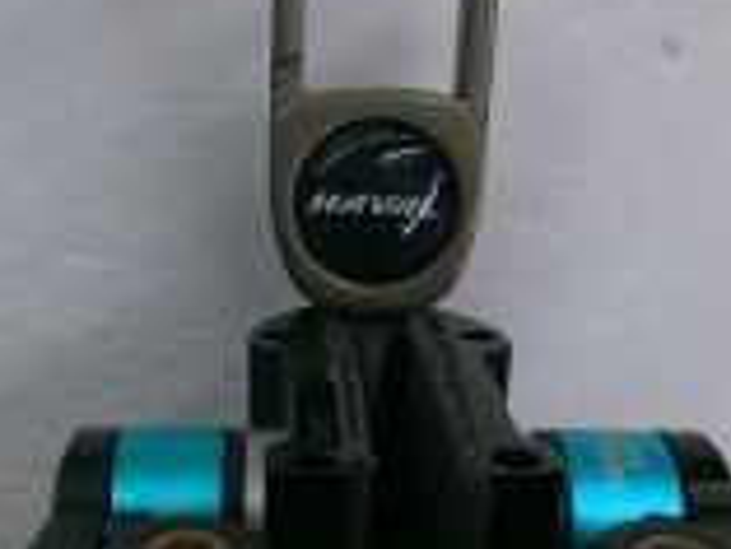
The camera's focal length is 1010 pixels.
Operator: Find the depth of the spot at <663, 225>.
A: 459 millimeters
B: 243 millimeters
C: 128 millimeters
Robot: C
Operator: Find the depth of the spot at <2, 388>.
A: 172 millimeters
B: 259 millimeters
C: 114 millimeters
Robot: C
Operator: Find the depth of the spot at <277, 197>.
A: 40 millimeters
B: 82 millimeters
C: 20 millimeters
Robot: B
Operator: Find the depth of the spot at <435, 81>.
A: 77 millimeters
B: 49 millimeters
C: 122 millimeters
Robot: C
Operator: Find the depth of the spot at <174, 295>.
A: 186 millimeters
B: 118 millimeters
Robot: B
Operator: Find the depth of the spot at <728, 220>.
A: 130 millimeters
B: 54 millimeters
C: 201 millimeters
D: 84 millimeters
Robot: A
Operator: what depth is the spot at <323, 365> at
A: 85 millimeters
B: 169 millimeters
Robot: A
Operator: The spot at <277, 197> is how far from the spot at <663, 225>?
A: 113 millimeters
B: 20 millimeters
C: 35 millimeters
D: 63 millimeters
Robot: D
